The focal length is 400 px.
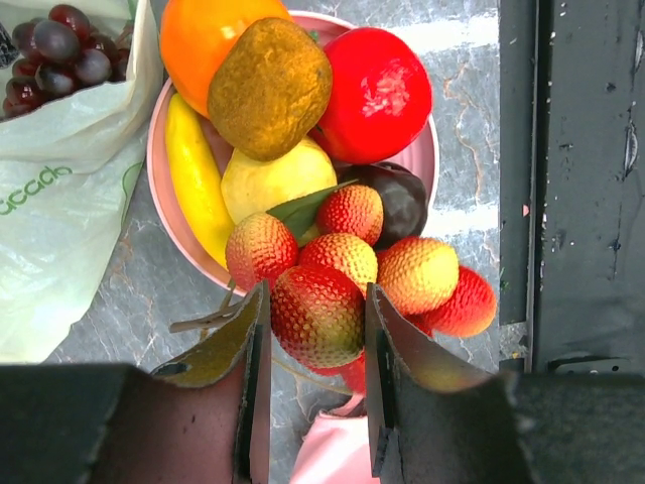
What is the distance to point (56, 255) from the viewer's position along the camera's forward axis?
0.837 feet

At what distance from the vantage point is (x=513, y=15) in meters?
0.28

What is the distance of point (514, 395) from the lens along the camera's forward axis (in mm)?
32

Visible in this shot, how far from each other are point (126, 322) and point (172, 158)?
0.15 m

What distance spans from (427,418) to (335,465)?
45 mm

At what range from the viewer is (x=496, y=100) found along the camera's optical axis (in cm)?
29.0

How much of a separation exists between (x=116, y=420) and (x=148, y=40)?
0.24 metres

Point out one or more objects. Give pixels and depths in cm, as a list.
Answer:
- bag [60, 202]: 24.7 cm
- pink plate [429, 161]: 27.7 cm

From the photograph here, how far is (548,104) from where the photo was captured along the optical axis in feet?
0.96

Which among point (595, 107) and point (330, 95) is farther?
point (595, 107)

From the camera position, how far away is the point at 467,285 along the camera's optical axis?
19.9 centimetres

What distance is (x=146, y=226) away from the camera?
0.30m

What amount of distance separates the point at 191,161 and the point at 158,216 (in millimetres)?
71

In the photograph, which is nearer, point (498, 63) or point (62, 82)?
point (62, 82)

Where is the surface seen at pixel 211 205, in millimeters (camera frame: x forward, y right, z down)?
(262, -78, -25)

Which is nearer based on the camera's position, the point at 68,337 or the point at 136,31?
the point at 136,31

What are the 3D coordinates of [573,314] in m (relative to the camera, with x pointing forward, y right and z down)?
(0.337, 0.211, 0.061)

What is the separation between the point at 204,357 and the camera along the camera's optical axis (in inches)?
3.00
